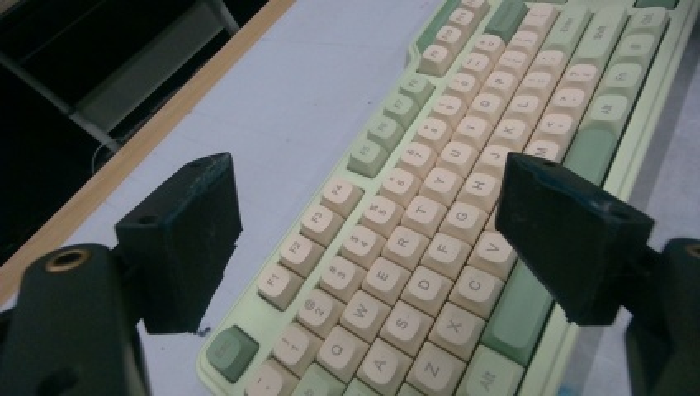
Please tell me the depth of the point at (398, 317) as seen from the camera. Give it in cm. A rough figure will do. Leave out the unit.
15
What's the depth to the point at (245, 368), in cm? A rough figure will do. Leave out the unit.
16
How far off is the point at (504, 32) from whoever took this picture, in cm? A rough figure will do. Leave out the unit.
23
